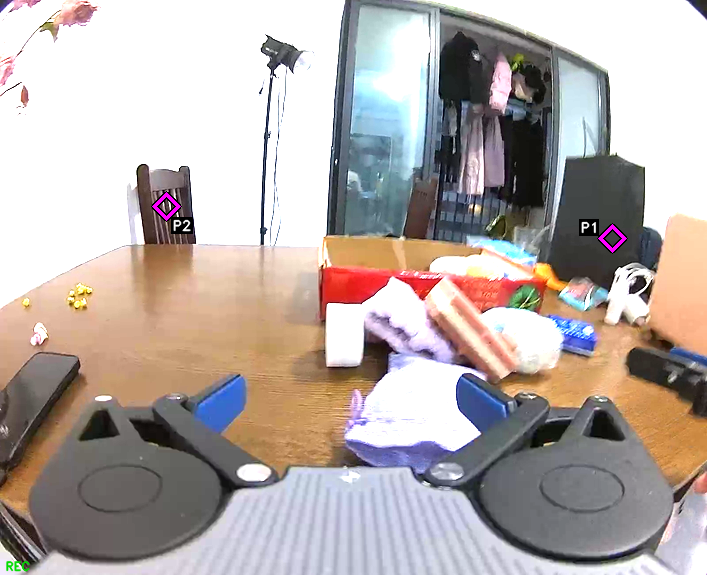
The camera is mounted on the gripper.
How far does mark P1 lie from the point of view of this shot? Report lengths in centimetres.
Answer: 51.7 cm.
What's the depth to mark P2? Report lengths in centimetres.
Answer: 96.0 cm.
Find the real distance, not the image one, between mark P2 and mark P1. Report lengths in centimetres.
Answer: 125.6 cm.
